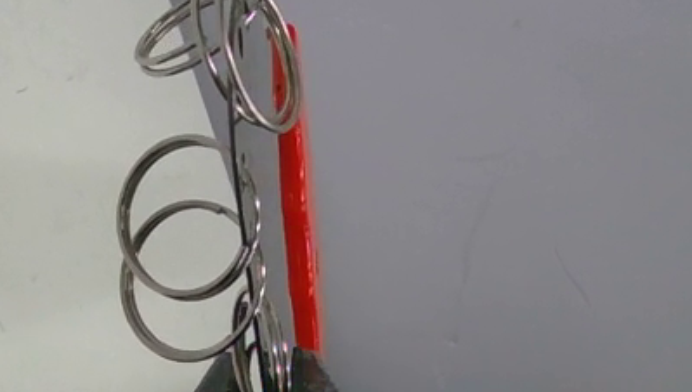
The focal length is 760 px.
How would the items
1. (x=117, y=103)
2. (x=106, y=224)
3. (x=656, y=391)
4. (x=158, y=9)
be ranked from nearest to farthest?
1. (x=106, y=224)
2. (x=117, y=103)
3. (x=656, y=391)
4. (x=158, y=9)

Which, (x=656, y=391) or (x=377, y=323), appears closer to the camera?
(x=656, y=391)

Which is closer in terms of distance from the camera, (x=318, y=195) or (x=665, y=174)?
(x=665, y=174)

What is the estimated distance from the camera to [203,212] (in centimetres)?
75.0

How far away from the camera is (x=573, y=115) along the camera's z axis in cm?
76.1

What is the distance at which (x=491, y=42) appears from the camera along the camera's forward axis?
0.79 metres

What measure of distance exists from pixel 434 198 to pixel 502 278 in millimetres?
109

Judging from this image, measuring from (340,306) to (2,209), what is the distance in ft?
1.42

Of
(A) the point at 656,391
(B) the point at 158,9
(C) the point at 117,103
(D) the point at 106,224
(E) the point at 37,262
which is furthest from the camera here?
(B) the point at 158,9

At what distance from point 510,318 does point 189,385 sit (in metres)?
0.35

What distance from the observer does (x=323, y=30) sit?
2.790 feet

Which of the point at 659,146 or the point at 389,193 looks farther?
the point at 389,193

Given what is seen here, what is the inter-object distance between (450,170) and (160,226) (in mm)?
311

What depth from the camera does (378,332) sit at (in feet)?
2.77

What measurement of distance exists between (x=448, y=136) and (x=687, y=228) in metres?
0.24

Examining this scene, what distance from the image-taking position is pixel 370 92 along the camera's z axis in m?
0.83

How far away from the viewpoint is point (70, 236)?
0.56m

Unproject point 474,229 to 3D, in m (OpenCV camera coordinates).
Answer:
(0.132, 0.037, 0.800)

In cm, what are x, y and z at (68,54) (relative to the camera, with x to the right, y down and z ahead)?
(-24.0, -12.1, 64.5)

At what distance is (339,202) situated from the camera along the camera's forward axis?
33.57 inches

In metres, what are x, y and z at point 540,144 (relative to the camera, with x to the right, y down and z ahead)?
(0.190, -0.049, 0.773)

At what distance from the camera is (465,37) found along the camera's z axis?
2.609ft

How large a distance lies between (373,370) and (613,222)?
0.30 metres
